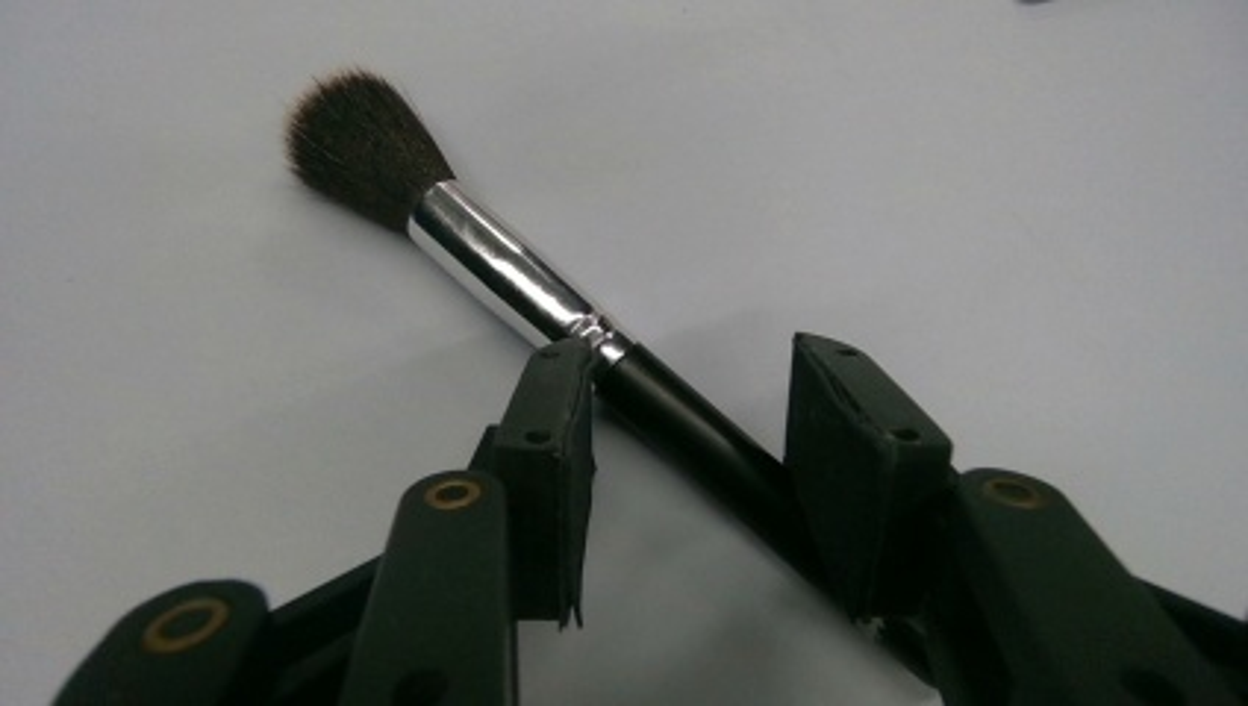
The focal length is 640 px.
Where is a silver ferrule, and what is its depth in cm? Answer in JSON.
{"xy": [457, 230], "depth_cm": 11.1}
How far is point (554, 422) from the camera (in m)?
0.073
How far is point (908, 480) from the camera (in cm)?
6.9
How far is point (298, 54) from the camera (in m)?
0.139
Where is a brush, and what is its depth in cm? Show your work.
Pixel: (360, 148)
Edges: (306, 93), (801, 576)
Size in pixels = sqrt((801 - 306)^2 + (576 - 93)^2) = 692 px
Real size: about 11.9 cm
Depth = focal length * real size / size in pixels = 640 * 11.9 / 692 = 11.0 cm
